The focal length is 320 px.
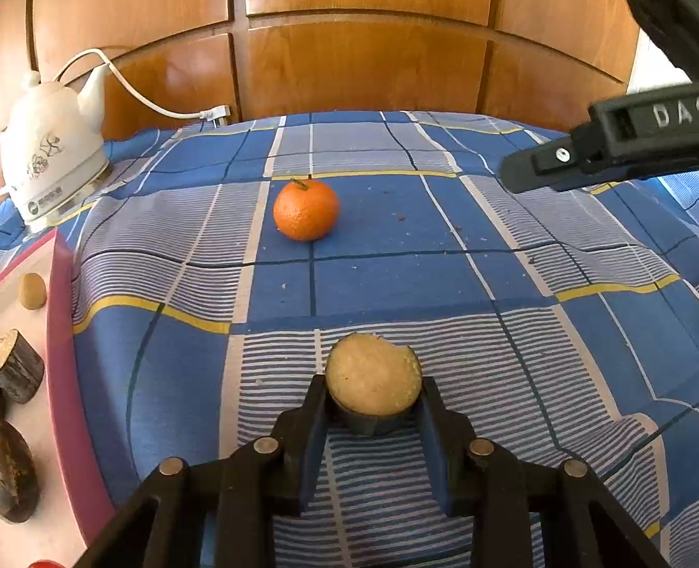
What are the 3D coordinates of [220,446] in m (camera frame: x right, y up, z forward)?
(-0.046, -0.056, 0.095)

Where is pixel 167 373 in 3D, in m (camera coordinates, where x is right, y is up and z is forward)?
(-0.072, -0.034, 0.107)

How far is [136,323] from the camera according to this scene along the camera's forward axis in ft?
0.39

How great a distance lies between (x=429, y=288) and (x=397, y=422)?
0.270 ft

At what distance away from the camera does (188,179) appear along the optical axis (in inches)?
10.15

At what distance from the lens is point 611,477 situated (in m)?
0.07

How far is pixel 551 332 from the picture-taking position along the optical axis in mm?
141

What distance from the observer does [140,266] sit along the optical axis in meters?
0.15

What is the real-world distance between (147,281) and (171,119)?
39.2cm

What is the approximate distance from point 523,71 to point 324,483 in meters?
0.61

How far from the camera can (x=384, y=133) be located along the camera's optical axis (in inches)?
13.27

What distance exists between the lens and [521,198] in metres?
0.24

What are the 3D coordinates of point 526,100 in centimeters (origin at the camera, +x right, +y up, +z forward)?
(30.8, 33.7, 43.5)

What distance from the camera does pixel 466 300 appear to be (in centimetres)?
15.9

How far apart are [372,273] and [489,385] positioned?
0.09 m

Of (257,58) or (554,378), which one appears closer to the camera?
(554,378)

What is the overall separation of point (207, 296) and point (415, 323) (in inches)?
4.26

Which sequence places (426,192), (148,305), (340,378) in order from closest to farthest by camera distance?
(340,378), (148,305), (426,192)

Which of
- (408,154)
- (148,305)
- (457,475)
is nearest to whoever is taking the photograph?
(457,475)

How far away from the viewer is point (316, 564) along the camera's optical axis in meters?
0.07

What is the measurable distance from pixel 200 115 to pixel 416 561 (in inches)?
19.33

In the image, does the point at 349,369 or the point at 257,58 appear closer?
the point at 349,369

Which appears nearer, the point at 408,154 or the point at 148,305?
the point at 148,305
